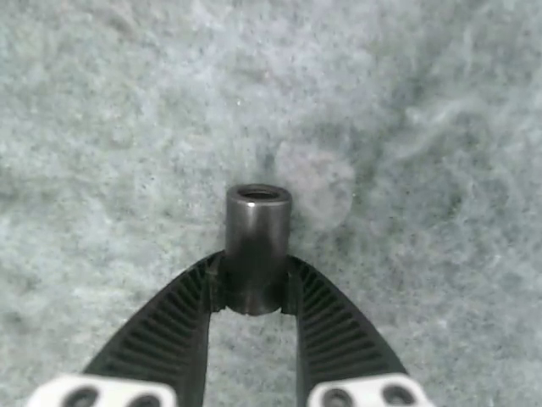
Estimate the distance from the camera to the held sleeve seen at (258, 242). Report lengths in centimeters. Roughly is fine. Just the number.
11

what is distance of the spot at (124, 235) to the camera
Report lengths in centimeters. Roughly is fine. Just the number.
13

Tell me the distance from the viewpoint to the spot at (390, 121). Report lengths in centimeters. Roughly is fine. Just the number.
13

